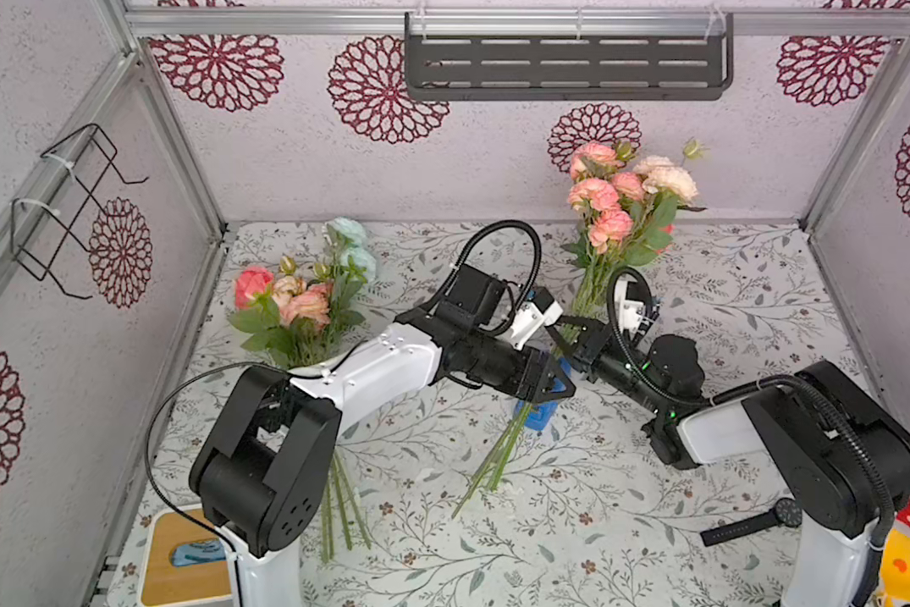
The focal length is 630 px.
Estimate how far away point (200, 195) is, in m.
1.191
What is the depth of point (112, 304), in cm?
95.0
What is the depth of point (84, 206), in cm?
81.4
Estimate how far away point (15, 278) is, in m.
0.708
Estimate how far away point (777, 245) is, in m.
1.205
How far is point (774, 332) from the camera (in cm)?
108.4
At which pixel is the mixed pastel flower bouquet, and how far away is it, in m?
(296, 315), 1.009 m
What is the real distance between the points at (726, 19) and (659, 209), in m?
0.304
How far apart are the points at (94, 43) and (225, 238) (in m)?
0.431
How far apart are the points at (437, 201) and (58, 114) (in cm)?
62.9
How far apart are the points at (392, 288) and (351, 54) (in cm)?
40.2
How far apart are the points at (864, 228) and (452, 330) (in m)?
0.852
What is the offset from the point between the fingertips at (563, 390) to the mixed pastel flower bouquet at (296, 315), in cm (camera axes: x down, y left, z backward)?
-9.6, 41.0, -14.4
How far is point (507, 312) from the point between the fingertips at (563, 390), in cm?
14.3
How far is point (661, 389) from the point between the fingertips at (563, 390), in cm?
15.6
